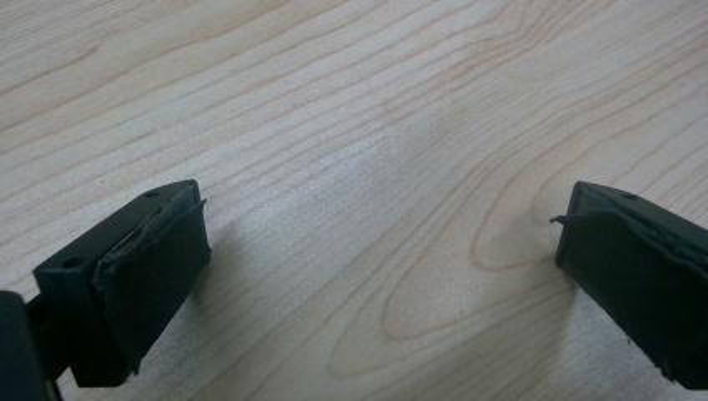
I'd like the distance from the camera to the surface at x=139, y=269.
6.5 centimetres.

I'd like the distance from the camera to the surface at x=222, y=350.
9.8 centimetres.

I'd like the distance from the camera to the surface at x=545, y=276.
10.7 centimetres.

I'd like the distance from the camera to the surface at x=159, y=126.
12.4 centimetres.

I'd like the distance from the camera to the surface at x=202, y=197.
11.4 centimetres.

